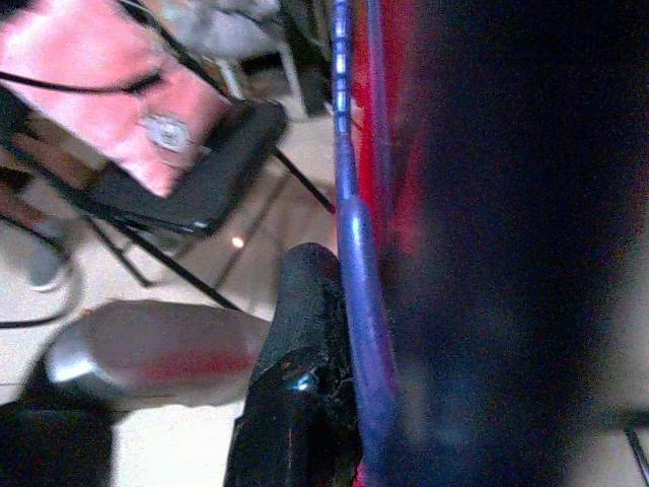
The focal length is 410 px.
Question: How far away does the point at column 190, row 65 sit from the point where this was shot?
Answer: Around 95.5cm.

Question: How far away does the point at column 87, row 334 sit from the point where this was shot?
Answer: Around 32.0cm.

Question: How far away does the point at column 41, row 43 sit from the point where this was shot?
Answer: Around 69.7cm.

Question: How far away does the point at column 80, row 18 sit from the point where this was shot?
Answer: Around 71.9cm.

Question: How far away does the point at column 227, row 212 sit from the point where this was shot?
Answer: Around 81.8cm.

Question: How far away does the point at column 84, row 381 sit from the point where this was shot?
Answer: Around 30.6cm.

